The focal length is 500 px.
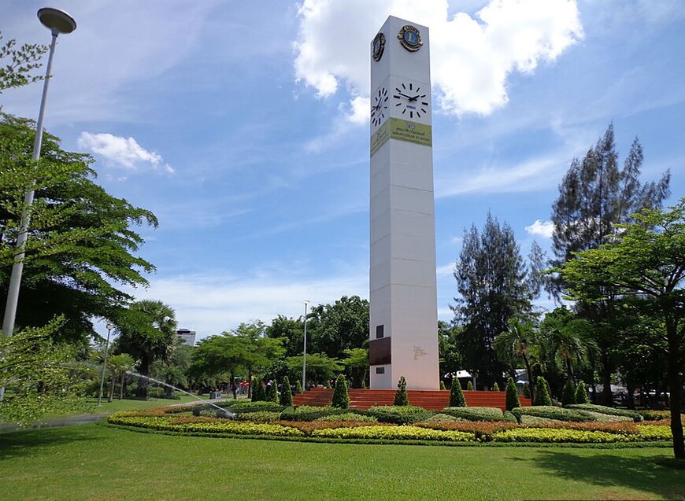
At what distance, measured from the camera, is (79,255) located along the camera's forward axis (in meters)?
14.7

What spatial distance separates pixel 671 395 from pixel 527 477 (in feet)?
16.8

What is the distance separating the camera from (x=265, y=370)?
49656mm

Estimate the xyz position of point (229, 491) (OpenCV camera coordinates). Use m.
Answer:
(-1.82, 3.89, 8.03)

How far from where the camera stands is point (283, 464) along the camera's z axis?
10375 millimetres

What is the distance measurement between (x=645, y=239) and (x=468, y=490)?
6993 millimetres

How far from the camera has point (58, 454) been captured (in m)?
11.7

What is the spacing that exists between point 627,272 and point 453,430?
681cm

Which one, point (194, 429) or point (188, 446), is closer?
point (188, 446)

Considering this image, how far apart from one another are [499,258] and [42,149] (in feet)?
132

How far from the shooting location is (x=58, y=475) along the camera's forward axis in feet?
30.6

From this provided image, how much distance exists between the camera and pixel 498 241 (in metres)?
48.1

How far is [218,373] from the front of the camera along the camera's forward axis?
3575 centimetres

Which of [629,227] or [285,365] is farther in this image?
[285,365]

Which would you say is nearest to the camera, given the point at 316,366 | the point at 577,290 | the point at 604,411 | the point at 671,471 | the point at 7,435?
the point at 671,471

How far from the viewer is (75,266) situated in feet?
50.6

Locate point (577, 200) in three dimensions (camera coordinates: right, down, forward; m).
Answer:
(17.90, -3.84, 37.88)

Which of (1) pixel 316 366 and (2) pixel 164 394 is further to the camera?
(2) pixel 164 394

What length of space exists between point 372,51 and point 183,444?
27.0 metres

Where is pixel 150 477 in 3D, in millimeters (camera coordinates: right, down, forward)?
(-3491, 4144, 9055)

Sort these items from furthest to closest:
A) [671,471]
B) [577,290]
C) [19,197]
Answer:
[577,290], [671,471], [19,197]

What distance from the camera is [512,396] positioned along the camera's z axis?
22719mm

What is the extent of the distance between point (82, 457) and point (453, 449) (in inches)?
350
